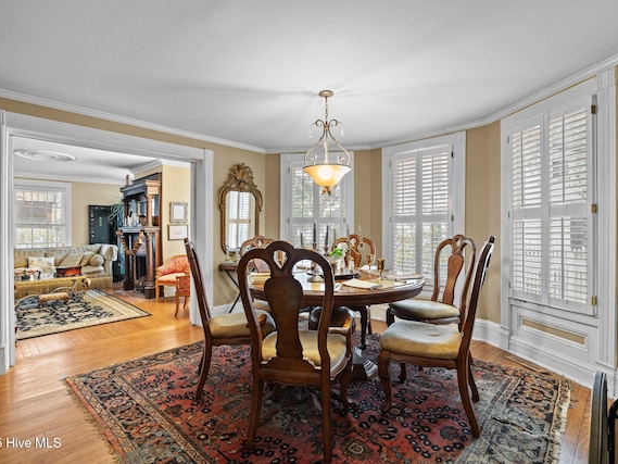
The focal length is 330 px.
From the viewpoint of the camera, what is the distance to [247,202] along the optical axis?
493cm

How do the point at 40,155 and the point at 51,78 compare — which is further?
the point at 40,155

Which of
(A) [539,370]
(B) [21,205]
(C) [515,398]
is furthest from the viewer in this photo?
(B) [21,205]

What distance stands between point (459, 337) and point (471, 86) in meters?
2.09

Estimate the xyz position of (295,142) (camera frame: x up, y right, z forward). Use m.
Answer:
(1.27, -0.19, 4.75)

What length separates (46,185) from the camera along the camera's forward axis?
24.5ft

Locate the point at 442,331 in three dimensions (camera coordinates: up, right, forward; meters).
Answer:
(-0.68, 0.91, 2.27)

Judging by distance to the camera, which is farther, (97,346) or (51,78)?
(97,346)

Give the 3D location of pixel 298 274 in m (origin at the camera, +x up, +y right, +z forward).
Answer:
(-0.39, -0.10, 3.04)

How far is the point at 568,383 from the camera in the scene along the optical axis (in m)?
2.62

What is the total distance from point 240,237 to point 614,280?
4.05 m

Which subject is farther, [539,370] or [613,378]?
[539,370]

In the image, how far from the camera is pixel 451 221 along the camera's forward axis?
13.1 ft

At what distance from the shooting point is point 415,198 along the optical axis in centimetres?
431

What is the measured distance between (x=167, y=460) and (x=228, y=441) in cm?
32

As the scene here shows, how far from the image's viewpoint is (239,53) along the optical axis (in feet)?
7.51

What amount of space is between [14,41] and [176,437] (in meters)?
2.67

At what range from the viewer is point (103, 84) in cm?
278

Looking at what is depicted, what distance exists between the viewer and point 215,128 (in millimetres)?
4115

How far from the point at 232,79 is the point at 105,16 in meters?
0.97

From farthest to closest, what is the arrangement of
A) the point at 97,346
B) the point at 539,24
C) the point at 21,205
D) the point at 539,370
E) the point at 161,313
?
the point at 21,205 → the point at 161,313 → the point at 97,346 → the point at 539,370 → the point at 539,24

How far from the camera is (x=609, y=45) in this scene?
7.29 ft

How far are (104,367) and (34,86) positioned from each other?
2.49 meters
